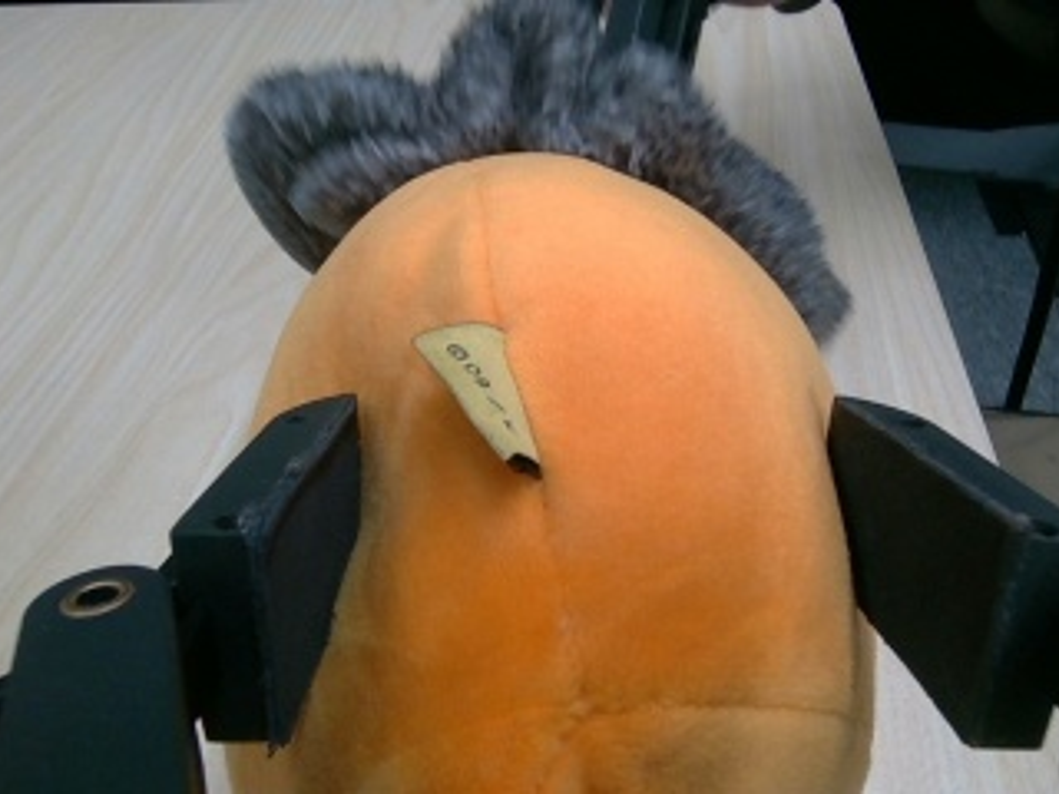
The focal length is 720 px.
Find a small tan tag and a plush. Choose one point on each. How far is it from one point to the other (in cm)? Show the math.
Small tan tag: pixel (464, 349), depth ≈ 8.2 cm
Plush: pixel (600, 636), depth ≈ 7.6 cm
Gap across the image ≈ 3.4 cm
Depth gap = 8.2 - 7.6 = 0.6 cm
Straight-line distance = √(gap across the image² + depth gap²) = √(3.4² + 0.6²) = 3.5 cm
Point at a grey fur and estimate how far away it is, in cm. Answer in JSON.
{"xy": [342, 130], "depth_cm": 13.4}
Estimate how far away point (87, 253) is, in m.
0.29
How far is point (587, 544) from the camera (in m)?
0.08
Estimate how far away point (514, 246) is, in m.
0.09
